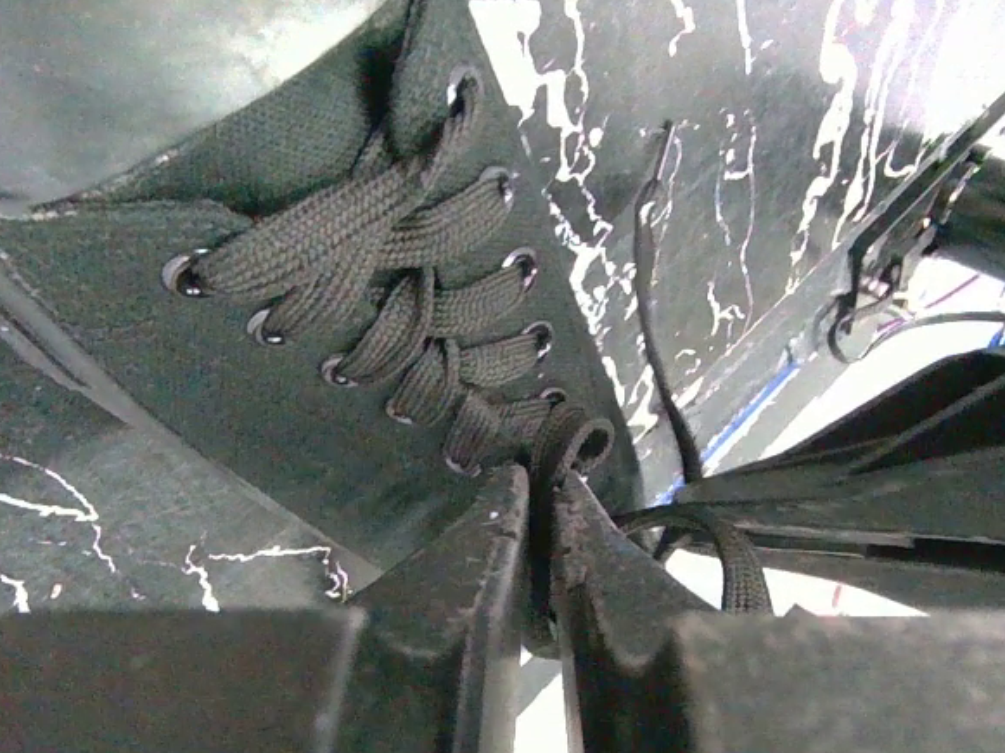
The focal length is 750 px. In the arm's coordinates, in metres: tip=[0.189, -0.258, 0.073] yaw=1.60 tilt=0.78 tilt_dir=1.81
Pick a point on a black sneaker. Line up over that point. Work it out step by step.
Black sneaker: pixel (289, 289)
Going straight down, the gripper lands at: (363, 339)
Error right in the image ≈ -0.031 m
Error up in the image ≈ 0.052 m
Image right, in the arm's axes = (cos(yaw), sin(yaw)) = (cos(1.60), sin(1.60)) = (-0.029, 1.000)
Image up, in the arm's axes = (-sin(yaw), cos(yaw)) = (-1.000, -0.029)
Move = error right × image right + error up × image up = -0.031 × (-0.029, 1.000) + 0.052 × (-1.000, -0.029) = (-0.051, -0.033) m
Goal = tip + move = (0.189, -0.258) + (-0.051, -0.033) = (0.138, -0.291) m
Length of the move = √((-0.051)² + (-0.033)²) = 0.061 m
Lined up already (within 0.02 m)? 0.061 ≥ 0.02, so no
